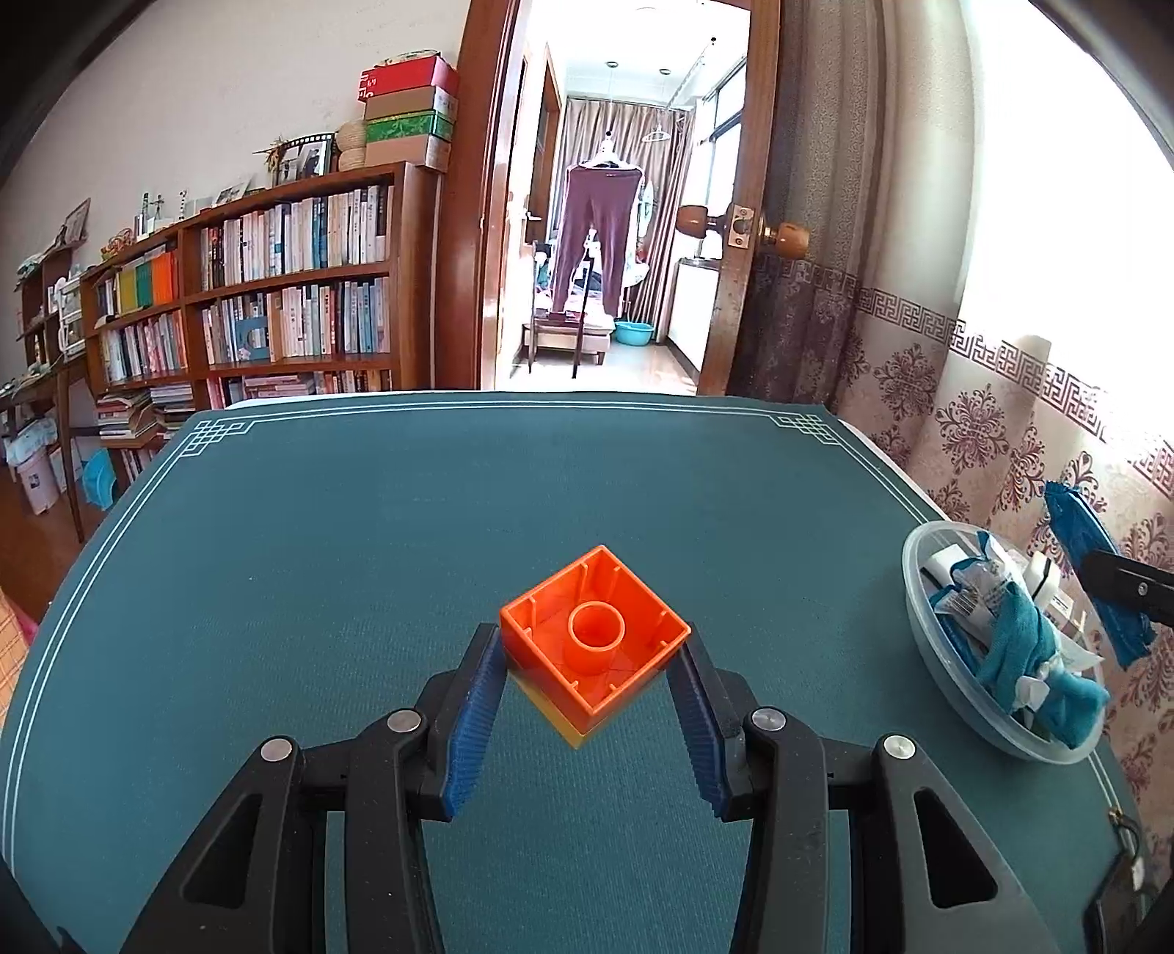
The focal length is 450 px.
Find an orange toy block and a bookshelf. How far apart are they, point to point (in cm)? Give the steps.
Orange toy block: at (580, 647), depth: about 9.5 cm
Bookshelf: at (405, 365), depth: about 105.0 cm
Offset across the image: about 63.0 cm
Depth offset = 105.0 - 9.5 = 95.5 cm
Total distance = sqrt(offset across the image^2 + depth offset^2) = sqrt(63.0^2 + 95.5^2) = 114.4 cm
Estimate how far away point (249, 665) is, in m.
0.168
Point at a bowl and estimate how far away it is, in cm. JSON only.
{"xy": [955, 680], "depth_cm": 16.8}
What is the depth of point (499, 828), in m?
0.137
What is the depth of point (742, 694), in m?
0.088
